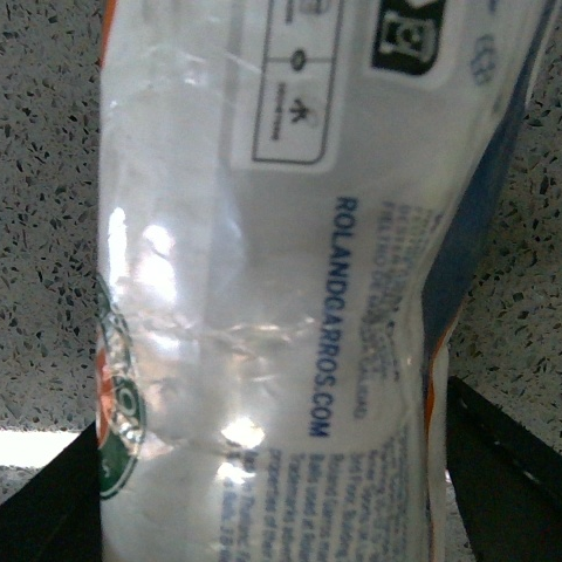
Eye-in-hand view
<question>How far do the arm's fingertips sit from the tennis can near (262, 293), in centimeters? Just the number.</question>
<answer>4.4</answer>
